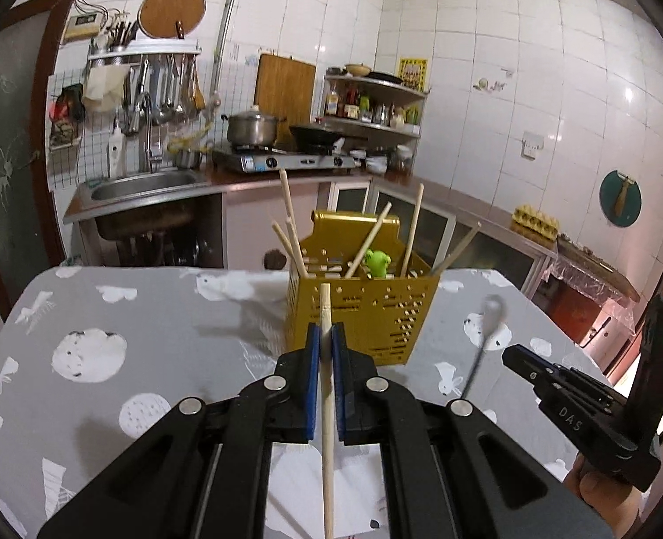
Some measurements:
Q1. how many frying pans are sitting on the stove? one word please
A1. one

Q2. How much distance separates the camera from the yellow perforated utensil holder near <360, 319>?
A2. 10.7 in.

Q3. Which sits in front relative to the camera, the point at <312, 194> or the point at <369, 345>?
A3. The point at <369, 345>.

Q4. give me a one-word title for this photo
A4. kitchen

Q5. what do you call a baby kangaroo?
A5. a joey

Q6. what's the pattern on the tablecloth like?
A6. It's grey with scattered white shapes and little cartoon-like drawings.

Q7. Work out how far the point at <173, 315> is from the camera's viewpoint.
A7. 12.8 in.

